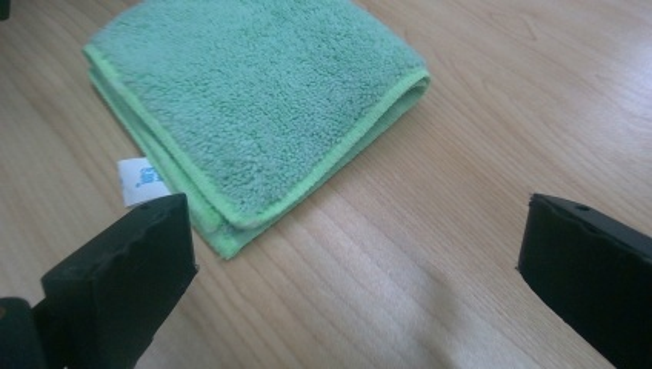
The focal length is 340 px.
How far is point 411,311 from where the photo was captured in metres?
0.123

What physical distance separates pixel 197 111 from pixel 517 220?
0.141m

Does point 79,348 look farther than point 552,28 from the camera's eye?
No

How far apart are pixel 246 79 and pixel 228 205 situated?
58 mm

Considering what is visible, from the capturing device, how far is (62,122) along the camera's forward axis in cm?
16.2

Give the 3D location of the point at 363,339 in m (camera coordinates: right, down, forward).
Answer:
(0.014, 0.055, 0.119)

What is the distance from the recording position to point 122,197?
0.144m

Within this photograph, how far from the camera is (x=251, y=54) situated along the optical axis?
0.500 feet

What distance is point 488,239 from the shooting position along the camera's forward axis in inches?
5.36

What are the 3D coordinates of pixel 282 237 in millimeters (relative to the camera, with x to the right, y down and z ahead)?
(-18, 22, 136)

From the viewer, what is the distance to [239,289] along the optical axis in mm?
126

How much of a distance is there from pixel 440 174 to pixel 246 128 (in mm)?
87

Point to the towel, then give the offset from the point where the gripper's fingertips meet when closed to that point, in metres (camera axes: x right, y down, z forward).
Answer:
[254, 108], offset (-0.039, -0.038, 0.029)

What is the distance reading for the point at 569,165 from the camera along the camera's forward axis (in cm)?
15.3

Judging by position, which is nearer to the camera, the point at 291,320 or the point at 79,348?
the point at 79,348

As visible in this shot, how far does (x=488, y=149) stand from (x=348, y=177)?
0.223 feet

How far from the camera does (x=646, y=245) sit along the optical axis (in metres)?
0.063
